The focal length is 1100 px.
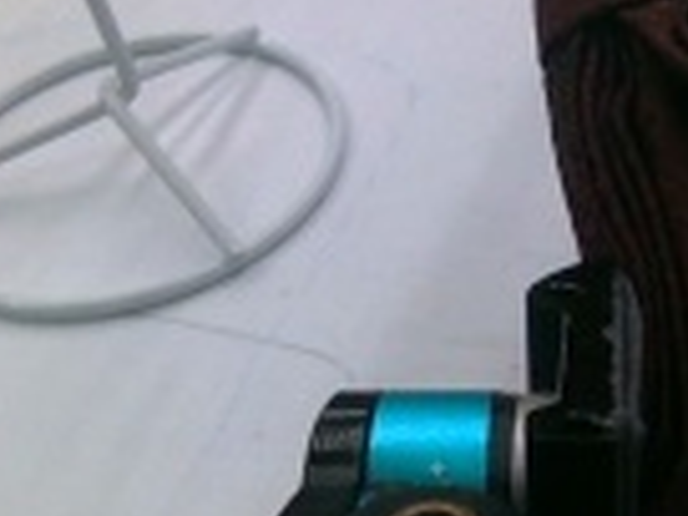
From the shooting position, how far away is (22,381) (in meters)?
0.32

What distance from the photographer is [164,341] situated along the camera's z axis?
1.042 feet

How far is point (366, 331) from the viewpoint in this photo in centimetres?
30.4

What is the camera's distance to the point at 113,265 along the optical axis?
0.34 m

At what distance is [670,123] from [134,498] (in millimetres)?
220

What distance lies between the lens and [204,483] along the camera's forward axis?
0.920 feet

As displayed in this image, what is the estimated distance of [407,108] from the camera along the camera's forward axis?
0.37 m

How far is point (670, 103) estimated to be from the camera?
8.8 cm

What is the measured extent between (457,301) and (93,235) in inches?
4.66

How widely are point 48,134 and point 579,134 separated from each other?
11.69 inches

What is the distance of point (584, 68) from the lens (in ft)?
0.29

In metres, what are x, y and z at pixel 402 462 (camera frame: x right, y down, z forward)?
(0.004, 0.014, 0.076)

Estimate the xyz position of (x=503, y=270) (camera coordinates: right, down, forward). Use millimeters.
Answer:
(46, 4, 310)

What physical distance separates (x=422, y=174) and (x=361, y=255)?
1.45 inches

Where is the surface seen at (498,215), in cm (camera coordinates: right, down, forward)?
(4.7, -1.3, 32.6)

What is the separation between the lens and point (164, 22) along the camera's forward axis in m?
0.44
